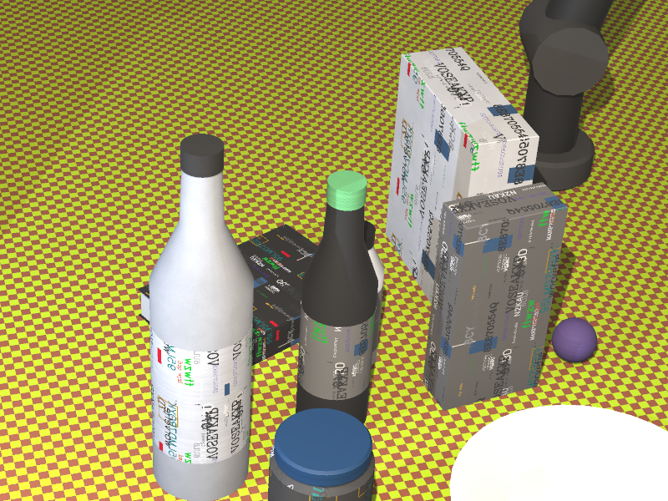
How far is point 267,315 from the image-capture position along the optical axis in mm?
1318

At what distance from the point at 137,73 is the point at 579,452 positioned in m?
0.75

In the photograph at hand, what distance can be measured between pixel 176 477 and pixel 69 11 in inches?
33.61

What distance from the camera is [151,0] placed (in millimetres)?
1880

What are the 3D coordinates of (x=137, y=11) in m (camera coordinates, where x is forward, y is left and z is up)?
(1.853, 0.243, 0.295)

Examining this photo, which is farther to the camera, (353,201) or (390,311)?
(390,311)

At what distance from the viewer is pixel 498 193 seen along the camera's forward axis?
3.961ft

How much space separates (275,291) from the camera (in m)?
1.35

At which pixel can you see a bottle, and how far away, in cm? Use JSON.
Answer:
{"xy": [338, 306], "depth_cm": 116.0}

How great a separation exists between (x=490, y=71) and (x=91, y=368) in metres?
0.70

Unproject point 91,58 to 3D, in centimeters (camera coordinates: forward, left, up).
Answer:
(174.7, 28.2, 22.3)

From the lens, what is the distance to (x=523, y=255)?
1206mm

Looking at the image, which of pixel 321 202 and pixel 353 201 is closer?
pixel 353 201

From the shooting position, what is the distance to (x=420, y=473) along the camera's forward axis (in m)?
1.21

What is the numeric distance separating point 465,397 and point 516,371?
50 millimetres

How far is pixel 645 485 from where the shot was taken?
1205 mm

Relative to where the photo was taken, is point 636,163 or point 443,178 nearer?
point 443,178

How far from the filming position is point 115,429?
1.23 meters
